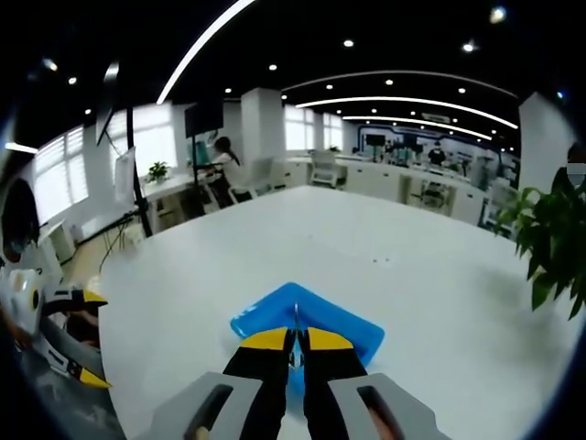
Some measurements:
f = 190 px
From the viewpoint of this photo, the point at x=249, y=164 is 83 inches away.
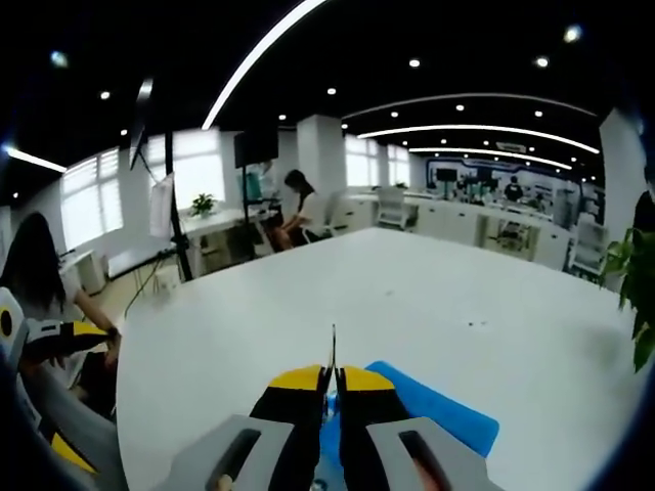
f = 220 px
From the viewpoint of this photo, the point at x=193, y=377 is 10 inches away.
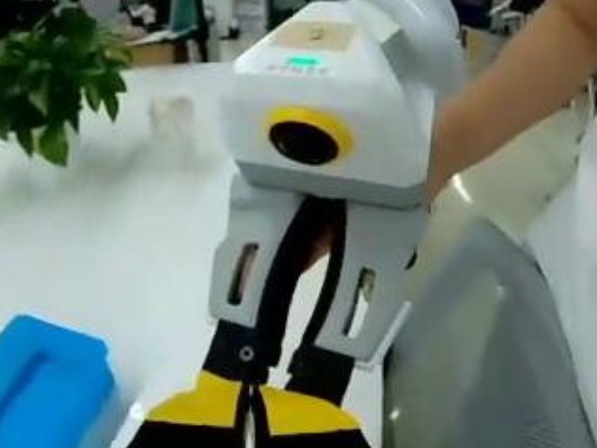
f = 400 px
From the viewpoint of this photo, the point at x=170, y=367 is 14 inches away.
